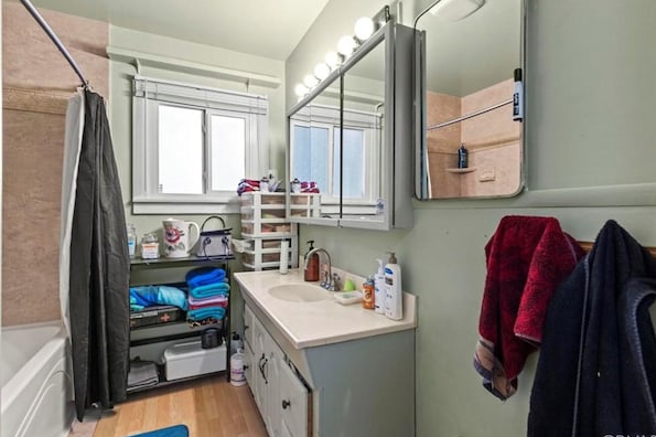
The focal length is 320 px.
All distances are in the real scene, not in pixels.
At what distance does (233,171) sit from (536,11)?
217cm

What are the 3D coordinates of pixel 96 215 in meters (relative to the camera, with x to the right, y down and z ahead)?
(-1.30, -0.02, 1.76)

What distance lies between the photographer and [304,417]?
3.66 feet

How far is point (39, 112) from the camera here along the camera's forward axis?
2.02 meters

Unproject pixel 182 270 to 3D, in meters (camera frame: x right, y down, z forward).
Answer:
(-1.10, 0.40, 2.38)

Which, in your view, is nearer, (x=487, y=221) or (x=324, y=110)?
(x=487, y=221)

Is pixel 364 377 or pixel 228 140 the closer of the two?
pixel 364 377

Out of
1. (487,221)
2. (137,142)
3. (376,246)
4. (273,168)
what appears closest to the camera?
(487,221)

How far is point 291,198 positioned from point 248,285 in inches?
28.2

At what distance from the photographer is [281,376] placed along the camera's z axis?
4.38 feet

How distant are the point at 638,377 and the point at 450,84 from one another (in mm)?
938

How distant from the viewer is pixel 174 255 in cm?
218

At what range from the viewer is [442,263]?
112 cm

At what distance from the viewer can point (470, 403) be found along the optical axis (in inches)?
40.4

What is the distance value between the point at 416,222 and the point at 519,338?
561 mm

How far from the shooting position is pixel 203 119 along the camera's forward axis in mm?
2449

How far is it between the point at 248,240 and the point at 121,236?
778 mm

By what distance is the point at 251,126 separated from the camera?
2.57 metres

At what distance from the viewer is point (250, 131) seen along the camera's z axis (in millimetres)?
2571

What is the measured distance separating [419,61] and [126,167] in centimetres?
209

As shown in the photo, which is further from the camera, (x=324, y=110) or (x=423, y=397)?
(x=324, y=110)

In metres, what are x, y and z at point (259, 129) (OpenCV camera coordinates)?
(-0.56, -0.73, 2.59)

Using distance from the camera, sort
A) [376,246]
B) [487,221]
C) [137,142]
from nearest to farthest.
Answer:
[487,221] → [376,246] → [137,142]
